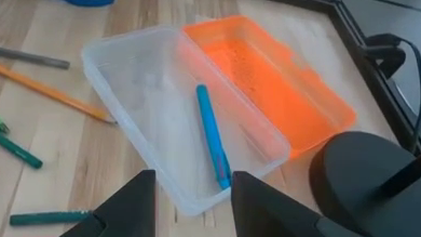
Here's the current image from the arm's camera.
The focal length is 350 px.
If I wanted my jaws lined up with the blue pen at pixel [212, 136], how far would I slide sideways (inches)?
right 1.6 in
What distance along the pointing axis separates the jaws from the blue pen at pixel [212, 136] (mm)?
238 mm
